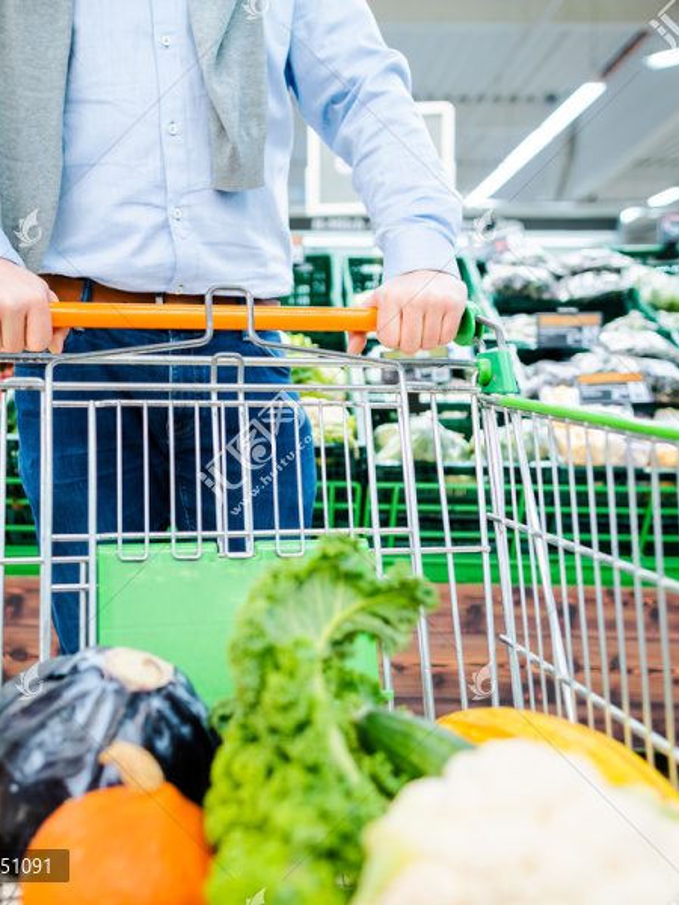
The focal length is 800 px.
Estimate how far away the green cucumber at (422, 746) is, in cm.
69.9
